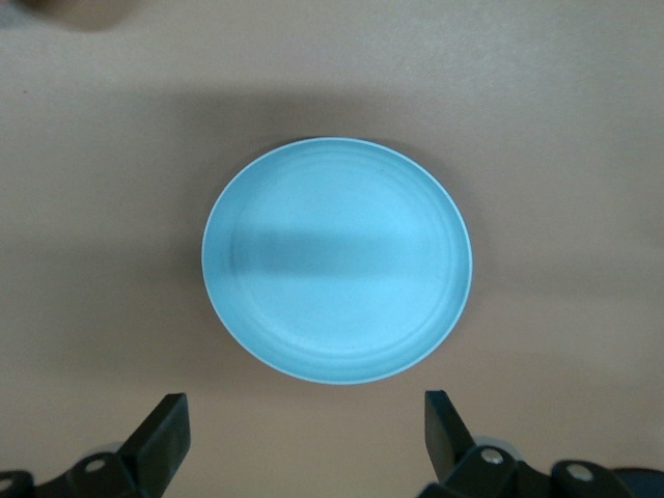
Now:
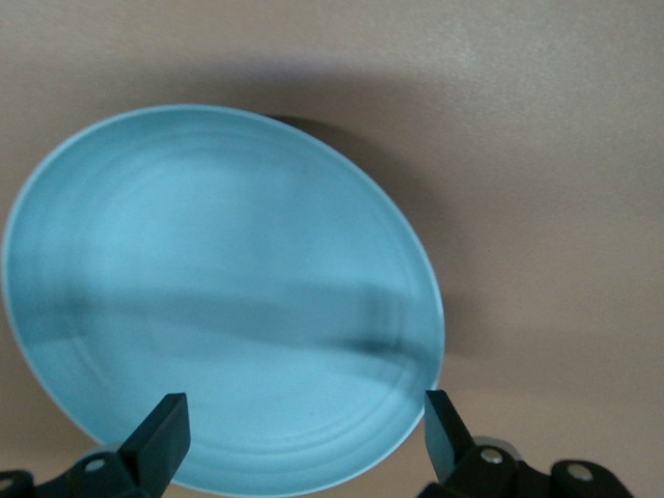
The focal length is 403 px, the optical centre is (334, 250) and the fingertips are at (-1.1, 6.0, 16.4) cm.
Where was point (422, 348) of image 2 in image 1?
[459, 271]
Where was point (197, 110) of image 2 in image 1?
[320, 140]
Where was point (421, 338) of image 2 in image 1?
[458, 265]
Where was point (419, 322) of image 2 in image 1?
[456, 258]
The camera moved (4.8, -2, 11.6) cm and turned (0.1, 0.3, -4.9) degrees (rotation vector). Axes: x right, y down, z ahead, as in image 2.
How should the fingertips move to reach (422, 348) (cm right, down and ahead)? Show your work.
Same point in image 1: (459, 271)
Lens distortion: small
With the camera's turn undone = (459, 271) rotated by (-0.1, -0.3, 4.9) degrees = (454, 282)
Shift in y = 282 - 348 = -66 px
Pixels from centre = 282 - 250 = 32 px
Depth = (focal length * move down - pixels from centre * move ahead) / shift = (403 * (-2) - 32 * 11.6) / (-66) = (-806 - 371.2) / (-66) = -1177.2 / (-66) = 17.8 cm
Right of the camera = (x - centre x) * depth / focal length = (422 - 334) * 17.8 / 403 = 3.9 cm
Down from the camera = (y - centre y) * depth / focal length = (348 - 250) * 17.8 / 403 = 4.3 cm
From the fingertips = (right, down, depth) - fingertips = (3.9, 4.3, 17.8) - (-1.1, 6.0, 16.4) = (5.0, -1.7, 1.4) cm
Between the fingers? no
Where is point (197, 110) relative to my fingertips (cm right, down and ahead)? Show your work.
Same point in image 1: (320, 140)
Lens distortion: small
With the camera's turn undone = (320, 140) rotated by (-0.1, -0.3, 4.9) degrees = (327, 140)
Shift in x = 327 - 197 = 130 px
Pixels from centre = 327 - 334 = -7 px
Depth = (focal length * move right - pixels from centre * move ahead) / shift = (403 * 4.8 - (-7) * 11.6) / 130 = (1934.4 - (-81.2)) / 130 = 2015.6 / 130 = 15.5 cm
Right of the camera = (x - centre x) * depth / focal length = (197 - 334) * 15.5 / 403 = -5.3 cm
Down from the camera = (y - centre y) * depth / focal length = (110 - 250) * 15.5 / 403 = -5.4 cm
From the fingertips = (right, down, depth) - fingertips = (-5.3, -5.4, 15.5) - (-1.1, 6.0, 16.4) = (-4.2, -11.4, -0.9) cm
Between the fingers? no
